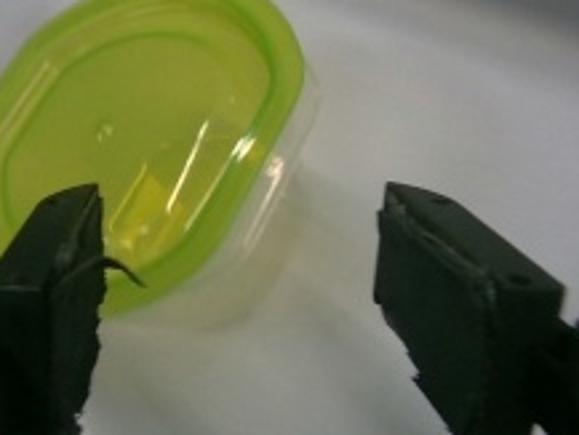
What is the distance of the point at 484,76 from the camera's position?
0.188 meters

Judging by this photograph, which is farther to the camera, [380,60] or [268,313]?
[380,60]

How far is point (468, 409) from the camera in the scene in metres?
0.080

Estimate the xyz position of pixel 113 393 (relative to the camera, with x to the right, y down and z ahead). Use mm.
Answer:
(-56, 56, 180)

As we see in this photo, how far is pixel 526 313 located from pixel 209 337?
0.394ft

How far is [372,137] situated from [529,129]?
44 mm

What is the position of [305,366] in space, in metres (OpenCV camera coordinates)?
(0.004, 0.041, 0.166)

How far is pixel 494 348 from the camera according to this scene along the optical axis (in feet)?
0.244

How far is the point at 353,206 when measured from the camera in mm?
183

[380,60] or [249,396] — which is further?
[380,60]

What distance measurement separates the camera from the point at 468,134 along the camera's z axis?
181mm

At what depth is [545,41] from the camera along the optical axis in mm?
187

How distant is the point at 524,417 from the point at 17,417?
65 millimetres

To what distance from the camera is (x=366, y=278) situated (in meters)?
0.172

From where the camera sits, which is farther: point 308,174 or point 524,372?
point 308,174

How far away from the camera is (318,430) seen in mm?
158

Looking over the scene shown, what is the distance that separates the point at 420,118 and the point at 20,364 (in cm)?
14.8

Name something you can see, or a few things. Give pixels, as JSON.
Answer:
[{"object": "container", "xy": [137, 129]}]
